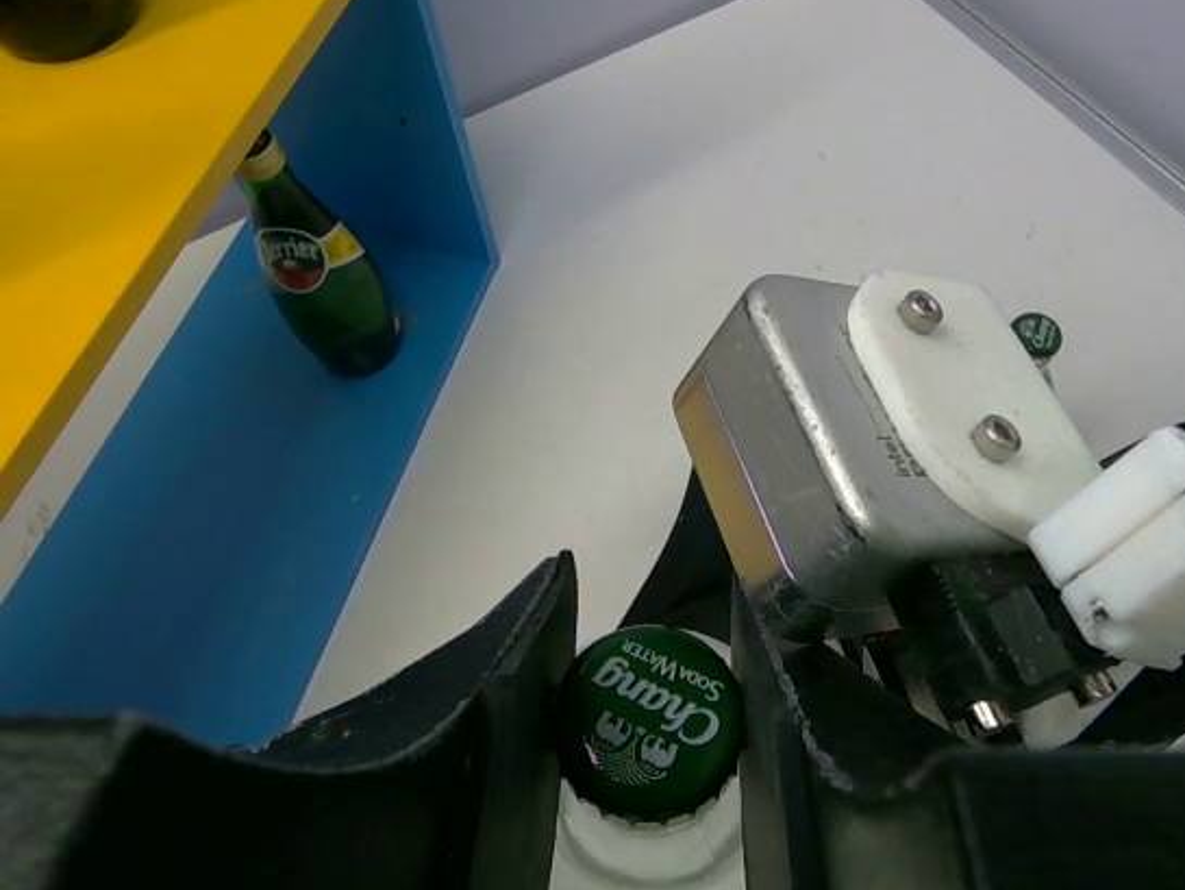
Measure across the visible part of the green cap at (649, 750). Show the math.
Physical size ≈ 2.6 cm
Edge pixels: (649, 627), (649, 821)
Apparent size = 821 - 627 = 194 px
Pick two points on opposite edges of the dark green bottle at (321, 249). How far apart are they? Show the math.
Physical size ≈ 5.8 cm
Edge pixels: (270, 284), (350, 231)
Apparent size = √((350 - 270)² + (284 - 231)²) = 96 px
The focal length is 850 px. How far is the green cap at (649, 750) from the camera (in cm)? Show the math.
Depth = focal length × physical size / apparent size = 850 × 2.6 / 194 = 11.4 cm
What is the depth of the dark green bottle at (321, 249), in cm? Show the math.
Depth = focal length × physical size / apparent size = 850 × 5.8 / 96 = 51.4 cm
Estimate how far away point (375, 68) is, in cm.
50.5
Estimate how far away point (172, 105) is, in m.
0.350
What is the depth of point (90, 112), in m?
0.347
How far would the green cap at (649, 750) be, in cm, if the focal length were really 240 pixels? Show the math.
Depth = focal length × physical size / apparent size = 240 × 2.6 / 194 = 3.2 cm
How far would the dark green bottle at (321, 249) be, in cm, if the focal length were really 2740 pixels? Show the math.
Depth = focal length × physical size / apparent size = 2740 × 5.8 / 96 = 165.5 cm
